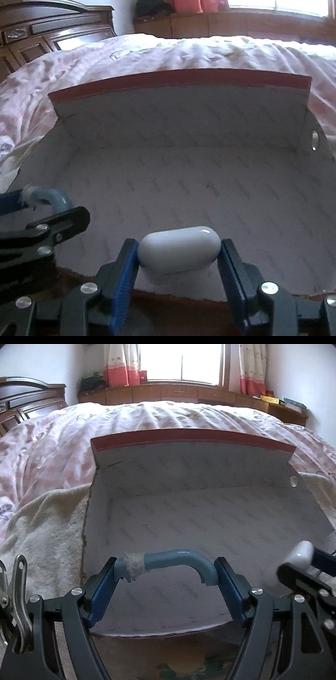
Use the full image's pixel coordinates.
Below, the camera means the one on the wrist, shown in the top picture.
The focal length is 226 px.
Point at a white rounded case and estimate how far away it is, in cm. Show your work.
Position in the image: (179, 248)
Edge pixels: (176, 229), (183, 272)
Span in the image = sqrt((183 - 176)**2 + (272 - 229)**2) = 44 px
Real span ~ 2.2 cm
Distance from the camera = focal length * real span / span in the image = 226 * 2.2 / 44 = 11.3 cm
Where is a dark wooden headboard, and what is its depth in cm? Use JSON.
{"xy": [19, 34], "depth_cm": 78.7}
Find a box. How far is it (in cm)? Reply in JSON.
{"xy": [181, 82], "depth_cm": 18.5}
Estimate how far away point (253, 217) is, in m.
0.175
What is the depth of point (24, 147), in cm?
33.2
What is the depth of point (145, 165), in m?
0.237
